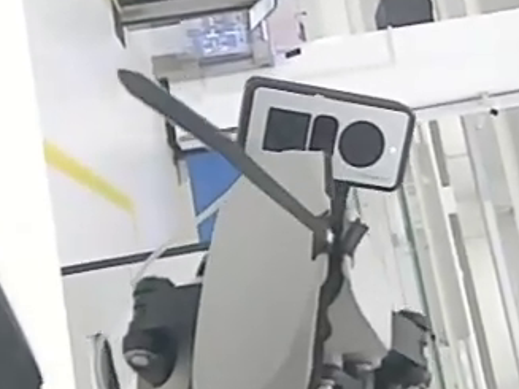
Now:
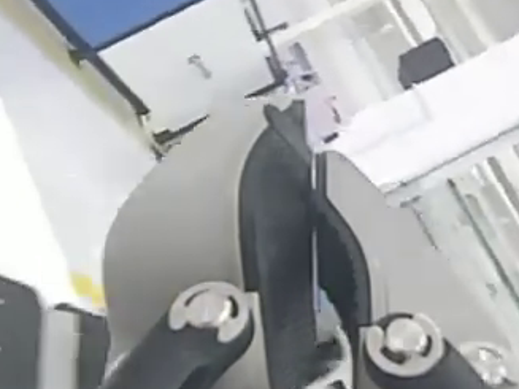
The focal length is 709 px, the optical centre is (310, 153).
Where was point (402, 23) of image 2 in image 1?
out of view
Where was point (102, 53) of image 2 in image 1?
out of view
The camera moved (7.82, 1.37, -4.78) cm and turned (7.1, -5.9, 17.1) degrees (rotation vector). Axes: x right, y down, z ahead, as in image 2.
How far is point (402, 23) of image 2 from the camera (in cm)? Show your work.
Match in image 1: out of view, so can't triangulate
Depth by eye ≈ 516.0 cm
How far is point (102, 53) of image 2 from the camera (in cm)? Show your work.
Match in image 1: out of view, so can't triangulate
Depth by eye ≈ 380.0 cm
